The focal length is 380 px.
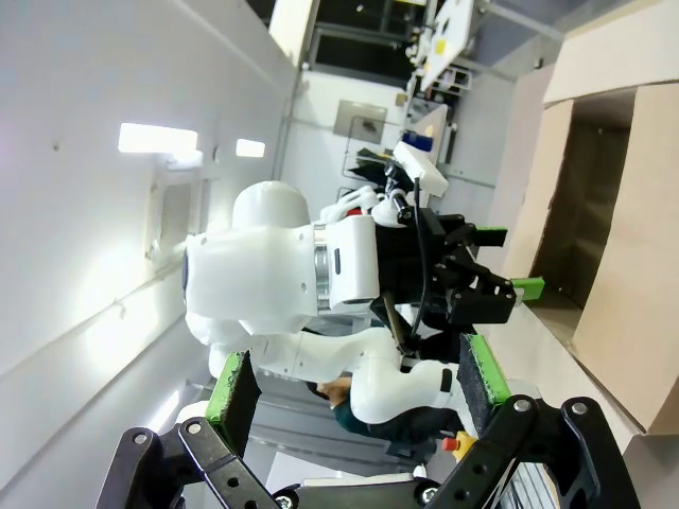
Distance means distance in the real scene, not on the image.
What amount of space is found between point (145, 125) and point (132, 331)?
1546 millimetres

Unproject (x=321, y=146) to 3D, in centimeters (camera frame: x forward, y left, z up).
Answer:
(568.9, 26.5, 177.9)

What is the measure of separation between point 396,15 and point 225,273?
6275 mm

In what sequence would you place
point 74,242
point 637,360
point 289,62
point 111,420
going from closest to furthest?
point 637,360
point 74,242
point 111,420
point 289,62

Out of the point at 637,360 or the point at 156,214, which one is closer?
the point at 637,360

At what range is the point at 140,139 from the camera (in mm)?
2299

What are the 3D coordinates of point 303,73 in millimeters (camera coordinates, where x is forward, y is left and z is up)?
(5524, 555, 2973)

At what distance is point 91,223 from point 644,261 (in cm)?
250.7

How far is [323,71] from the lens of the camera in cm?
555.4

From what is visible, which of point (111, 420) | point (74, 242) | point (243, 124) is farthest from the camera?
point (243, 124)

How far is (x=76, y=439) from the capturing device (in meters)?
2.065

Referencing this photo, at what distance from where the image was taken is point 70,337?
195.9 centimetres

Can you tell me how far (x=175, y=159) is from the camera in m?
2.868

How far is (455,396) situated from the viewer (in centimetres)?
80.7

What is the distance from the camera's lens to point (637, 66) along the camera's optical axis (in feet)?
0.784

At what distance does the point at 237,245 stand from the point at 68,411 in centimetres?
255.8

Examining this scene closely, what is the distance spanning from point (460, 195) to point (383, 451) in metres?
2.746

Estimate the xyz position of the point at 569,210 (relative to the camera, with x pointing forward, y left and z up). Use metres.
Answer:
(0.476, -0.325, 0.076)

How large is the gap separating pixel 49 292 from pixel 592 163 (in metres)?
2.384

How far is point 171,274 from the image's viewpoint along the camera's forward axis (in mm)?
3163

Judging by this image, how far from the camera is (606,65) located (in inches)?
11.49

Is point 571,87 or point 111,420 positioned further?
point 111,420
